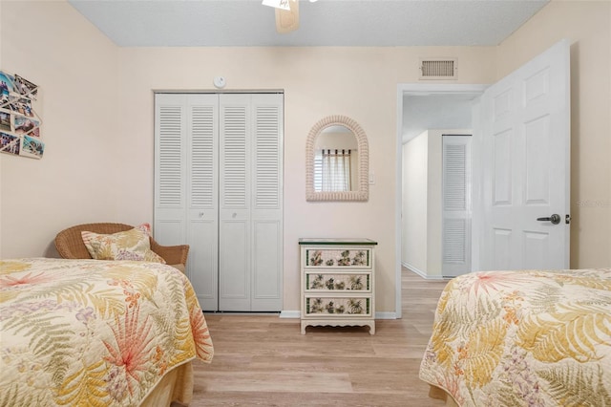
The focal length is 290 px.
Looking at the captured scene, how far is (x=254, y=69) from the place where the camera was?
2.86 m

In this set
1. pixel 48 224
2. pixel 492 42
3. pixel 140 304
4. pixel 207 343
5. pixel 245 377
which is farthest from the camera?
pixel 492 42

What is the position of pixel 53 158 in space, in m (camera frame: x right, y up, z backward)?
(-1.91, 0.34, -2.17)

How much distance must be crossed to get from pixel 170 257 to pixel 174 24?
2054 millimetres

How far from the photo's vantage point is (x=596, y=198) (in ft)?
6.00

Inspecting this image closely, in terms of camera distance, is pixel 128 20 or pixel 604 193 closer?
pixel 604 193

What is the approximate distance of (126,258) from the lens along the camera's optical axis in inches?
84.0

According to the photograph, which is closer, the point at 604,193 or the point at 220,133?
the point at 604,193

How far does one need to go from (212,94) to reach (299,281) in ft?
6.90

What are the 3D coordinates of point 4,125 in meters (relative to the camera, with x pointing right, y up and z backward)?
(-1.90, 0.49, -1.80)

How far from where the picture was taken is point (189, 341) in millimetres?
1374

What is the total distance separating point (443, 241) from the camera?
4.79 m

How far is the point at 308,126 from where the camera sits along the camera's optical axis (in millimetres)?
2857

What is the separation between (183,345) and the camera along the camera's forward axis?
134 centimetres

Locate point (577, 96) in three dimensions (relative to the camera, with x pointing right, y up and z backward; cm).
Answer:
(187, 74, -196)

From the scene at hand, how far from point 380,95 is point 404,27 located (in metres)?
0.59

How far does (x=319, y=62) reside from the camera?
9.34 ft

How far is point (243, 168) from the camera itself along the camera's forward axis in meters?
2.90

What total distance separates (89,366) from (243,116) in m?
2.47

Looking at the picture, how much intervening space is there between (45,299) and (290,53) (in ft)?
9.00

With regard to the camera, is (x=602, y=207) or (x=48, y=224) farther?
(x=48, y=224)

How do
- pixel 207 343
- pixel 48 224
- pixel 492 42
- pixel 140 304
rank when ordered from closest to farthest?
pixel 140 304 < pixel 207 343 < pixel 48 224 < pixel 492 42

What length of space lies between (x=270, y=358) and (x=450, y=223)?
398 centimetres
